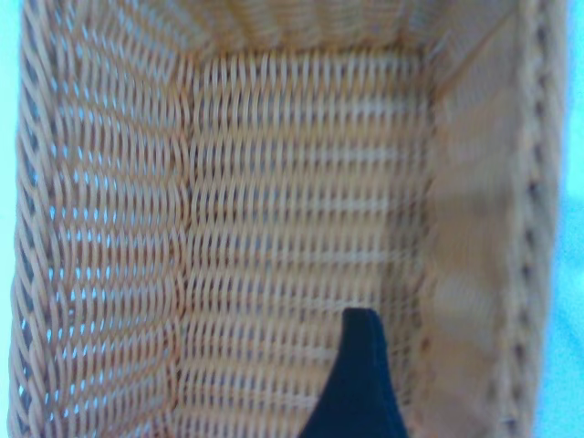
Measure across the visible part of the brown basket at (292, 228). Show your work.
Physical size ≈ 19.2 cm
Opposite edges: (16, 219), (556, 219)
Apparent size = 556 - 16 = 540 px
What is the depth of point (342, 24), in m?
0.261
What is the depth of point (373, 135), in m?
0.278
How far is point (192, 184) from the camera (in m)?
0.296
